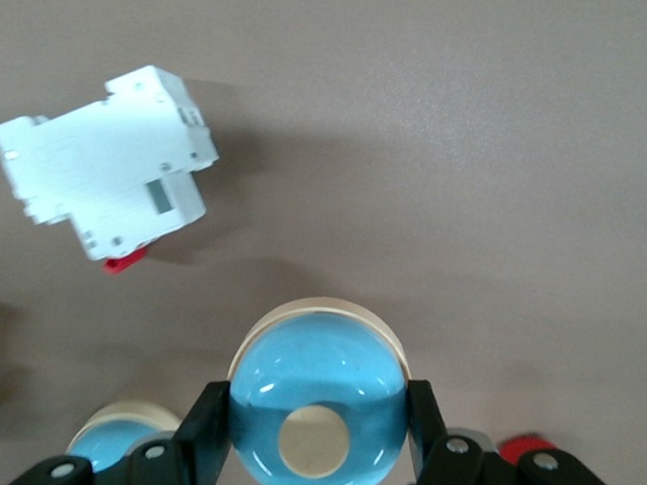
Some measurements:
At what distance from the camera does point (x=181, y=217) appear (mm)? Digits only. 202
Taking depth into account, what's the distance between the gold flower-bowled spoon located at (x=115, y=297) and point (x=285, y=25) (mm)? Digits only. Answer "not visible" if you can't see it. not visible
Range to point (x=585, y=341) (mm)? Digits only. 244
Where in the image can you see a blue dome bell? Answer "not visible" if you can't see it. (x=318, y=387)
